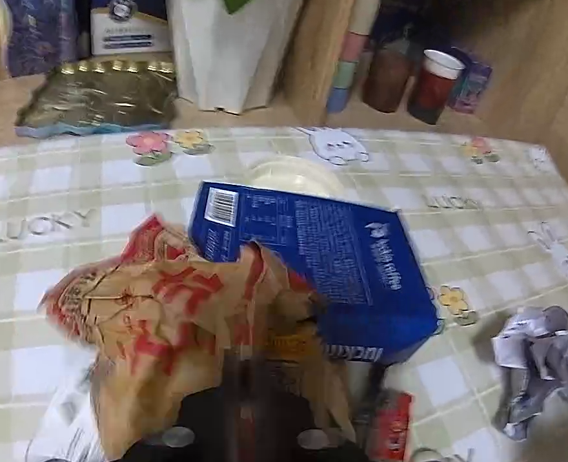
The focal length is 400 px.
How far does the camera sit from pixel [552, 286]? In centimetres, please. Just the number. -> 36.3
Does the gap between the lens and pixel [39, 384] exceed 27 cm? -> no
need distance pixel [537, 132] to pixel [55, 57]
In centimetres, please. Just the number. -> 87.0
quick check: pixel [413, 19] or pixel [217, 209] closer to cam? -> pixel [217, 209]
